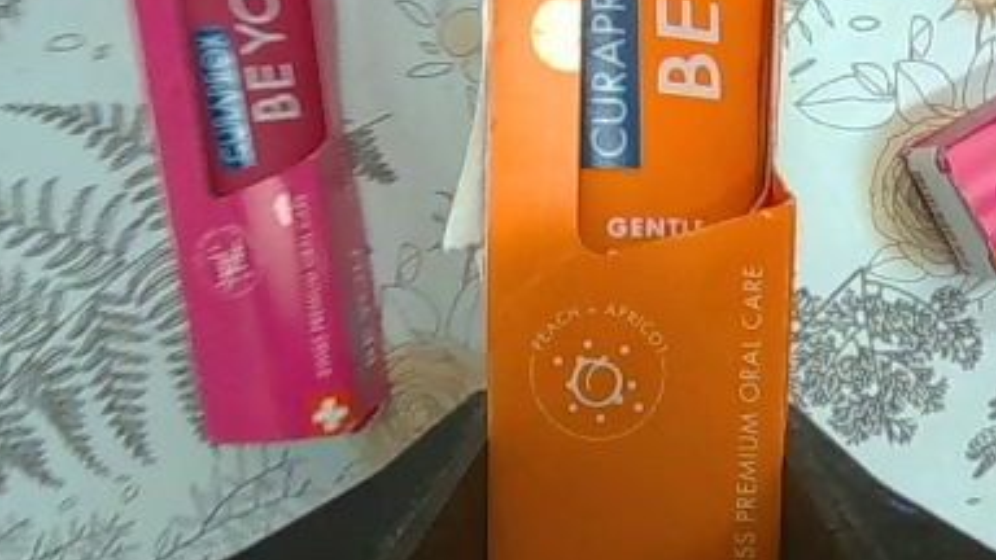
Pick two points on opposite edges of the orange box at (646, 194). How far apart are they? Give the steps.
Actual size ≈ 3.5 cm
Edges: (488, 194), (787, 194)
Size in pixels = 787 - 488 = 299 px
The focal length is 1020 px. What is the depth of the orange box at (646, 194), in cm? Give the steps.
Depth = focal length · actual size / size in pixels = 1020 · 3.5 / 299 = 11.9 cm
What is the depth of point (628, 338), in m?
0.12
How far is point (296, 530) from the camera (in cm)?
9.4
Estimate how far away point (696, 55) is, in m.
0.12
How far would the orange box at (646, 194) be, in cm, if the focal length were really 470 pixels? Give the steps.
Depth = focal length · actual size / size in pixels = 470 · 3.5 / 299 = 5.5 cm
